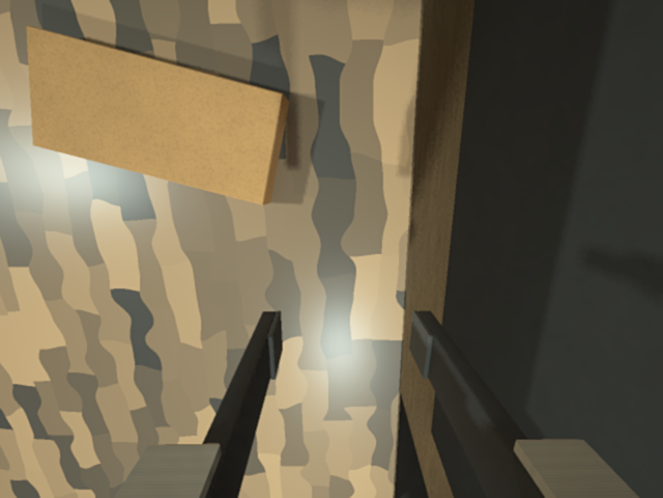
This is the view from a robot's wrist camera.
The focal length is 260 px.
**the depth at the box @ (153, 116)?**
18.3 cm

**distance camera point (658, 322)**
30.9 cm

**Could you estimate how far point (596, 2) is from the camera?**
38.2 cm

**distance from camera to point (279, 63)?**
19.0 cm

**What's the camera depth reading for point (397, 228)?**
21.8 cm

**Using depth, how far is point (73, 217) from the box @ (153, 116)?**
12.9 cm

